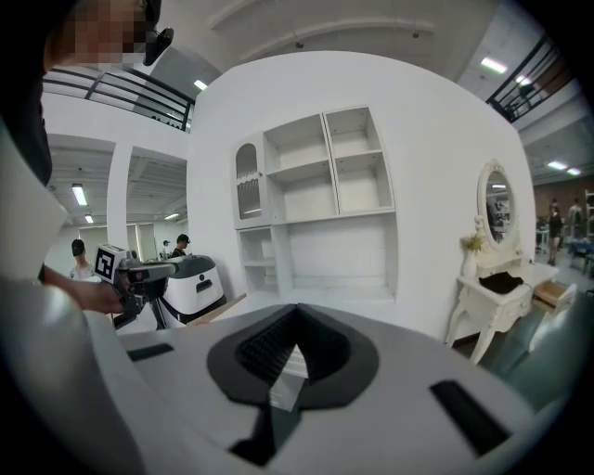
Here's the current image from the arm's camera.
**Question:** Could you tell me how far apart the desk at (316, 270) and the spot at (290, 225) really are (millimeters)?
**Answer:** Around 382 mm.

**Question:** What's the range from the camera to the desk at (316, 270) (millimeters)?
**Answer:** Around 1015 mm.

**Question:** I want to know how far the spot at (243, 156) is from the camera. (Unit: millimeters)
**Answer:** Around 861 mm.

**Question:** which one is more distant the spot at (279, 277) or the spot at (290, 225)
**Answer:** The spot at (290, 225).

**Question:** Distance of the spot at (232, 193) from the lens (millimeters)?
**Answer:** Around 902 mm.

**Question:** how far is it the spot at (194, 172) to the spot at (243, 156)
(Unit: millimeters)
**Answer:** Around 1107 mm.

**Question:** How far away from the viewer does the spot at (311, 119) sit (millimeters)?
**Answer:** Around 708 mm.

